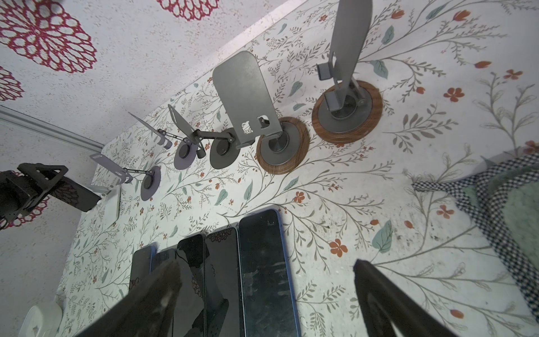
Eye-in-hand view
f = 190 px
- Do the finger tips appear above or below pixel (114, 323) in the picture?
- above
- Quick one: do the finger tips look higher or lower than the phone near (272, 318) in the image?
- higher
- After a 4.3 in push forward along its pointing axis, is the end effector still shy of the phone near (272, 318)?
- nope
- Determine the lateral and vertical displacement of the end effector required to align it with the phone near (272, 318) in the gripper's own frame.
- right by 0.2 in, down by 6.7 in
